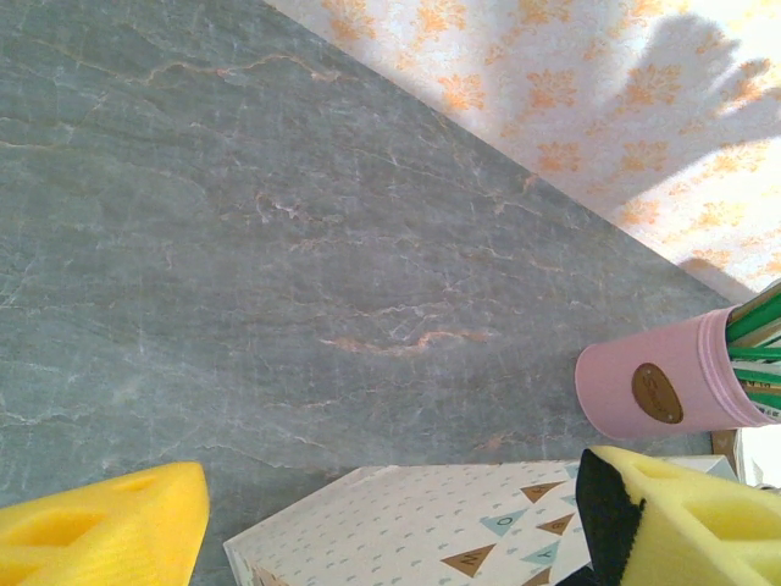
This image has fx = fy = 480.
How far to go forward till I'm level with the oval brown label at column 654, row 396? A rough figure will do. Say it as you would aloud.
Twenty-nine centimetres
Tell me the sideways distance I'd have to cover to line up with the oval brown label at column 654, row 396. A rough figure will do. Say it as you would aloud.
Twenty-four centimetres to the right
